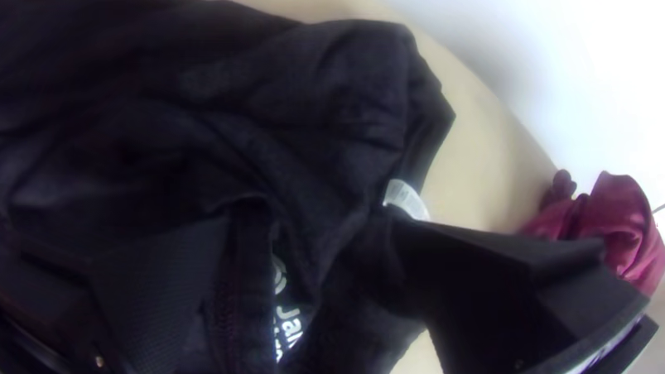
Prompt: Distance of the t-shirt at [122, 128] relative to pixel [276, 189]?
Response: Roughly 6.9 cm in a straight line.

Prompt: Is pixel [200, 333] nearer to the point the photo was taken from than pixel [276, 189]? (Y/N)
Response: Y

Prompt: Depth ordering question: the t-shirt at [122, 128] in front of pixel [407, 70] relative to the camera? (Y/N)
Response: Y

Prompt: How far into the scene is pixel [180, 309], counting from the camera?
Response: The depth is 6.6 cm.

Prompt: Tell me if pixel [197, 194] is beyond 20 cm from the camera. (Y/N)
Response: N

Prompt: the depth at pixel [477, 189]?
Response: The camera is 20.7 cm from pixel [477, 189].

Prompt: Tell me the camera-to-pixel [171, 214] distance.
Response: 9.7 cm or so.

